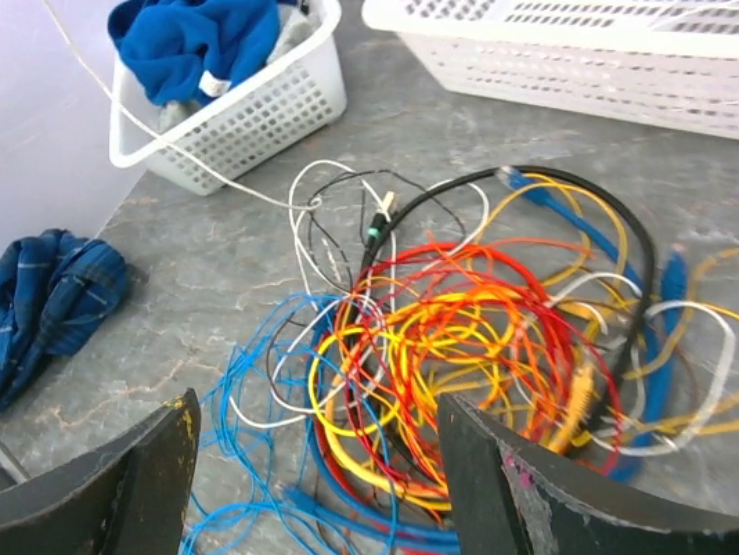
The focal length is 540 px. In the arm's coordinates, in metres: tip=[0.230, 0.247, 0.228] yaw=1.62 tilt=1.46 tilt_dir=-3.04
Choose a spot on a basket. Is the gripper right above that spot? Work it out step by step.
Basket: at (295, 96)
Where the gripper would land: (493, 552)
Offset right in the picture ≈ -0.097 m
Offset up in the picture ≈ 0.407 m
Picture right, in the arm's axes = (cos(yaw), sin(yaw)) = (cos(1.62), sin(1.62)) = (-0.049, 0.999)
Picture up, in the arm's axes = (-sin(yaw), cos(yaw)) = (-0.999, -0.049)
Move = offset right × picture right + offset up × picture up = -0.097 × (-0.049, 0.999) + 0.407 × (-0.999, -0.049) = (-0.402, -0.117) m
Target = tip + move = (0.230, 0.247) + (-0.402, -0.117) = (-0.172, 0.130) m
Distance to move = √((-0.402)² + (-0.117)²) = 0.419 m
Lined up (within 0.02 m)? 0.419 ≥ 0.02, so no
